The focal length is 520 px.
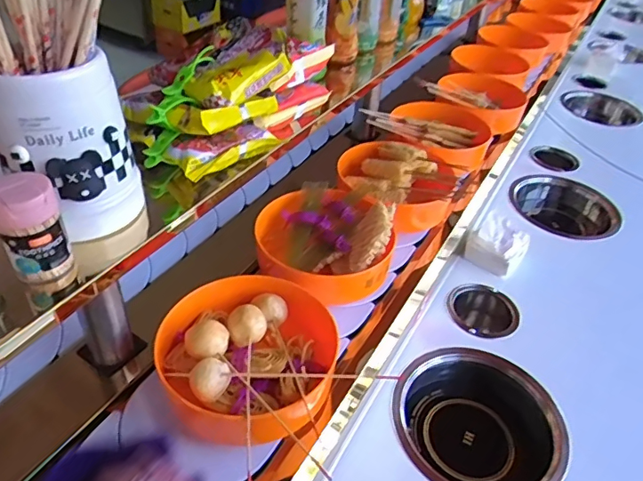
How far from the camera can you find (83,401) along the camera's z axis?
1.969 ft

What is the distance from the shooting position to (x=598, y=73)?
1.718 m

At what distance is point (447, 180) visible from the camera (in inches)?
33.39

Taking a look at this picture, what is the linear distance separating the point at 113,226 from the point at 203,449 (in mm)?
249

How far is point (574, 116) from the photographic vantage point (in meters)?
1.409

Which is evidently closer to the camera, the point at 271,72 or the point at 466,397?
the point at 271,72

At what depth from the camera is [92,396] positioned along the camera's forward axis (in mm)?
614

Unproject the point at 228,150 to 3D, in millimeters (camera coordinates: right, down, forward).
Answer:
(-102, -98, 570)

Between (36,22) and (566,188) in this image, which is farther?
(566,188)

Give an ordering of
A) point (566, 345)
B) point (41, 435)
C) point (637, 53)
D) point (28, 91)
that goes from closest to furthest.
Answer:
point (28, 91), point (41, 435), point (566, 345), point (637, 53)

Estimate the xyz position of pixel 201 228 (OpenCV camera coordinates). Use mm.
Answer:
(-194, -20, 845)

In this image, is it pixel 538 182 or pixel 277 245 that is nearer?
pixel 277 245

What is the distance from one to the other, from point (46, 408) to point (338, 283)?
0.365m

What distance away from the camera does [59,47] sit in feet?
1.433

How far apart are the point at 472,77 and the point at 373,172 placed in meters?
0.443

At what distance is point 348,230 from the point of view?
2.491 ft

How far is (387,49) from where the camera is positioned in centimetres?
95.5

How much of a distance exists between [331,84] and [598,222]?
72.1cm

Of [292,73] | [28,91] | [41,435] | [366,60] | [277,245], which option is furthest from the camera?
[366,60]

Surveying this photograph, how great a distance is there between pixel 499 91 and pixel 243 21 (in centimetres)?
73.1

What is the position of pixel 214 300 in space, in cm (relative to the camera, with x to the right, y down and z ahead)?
(-13.1, 7.5, 64.2)

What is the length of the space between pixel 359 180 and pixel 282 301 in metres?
0.297

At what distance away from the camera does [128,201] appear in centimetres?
51.4
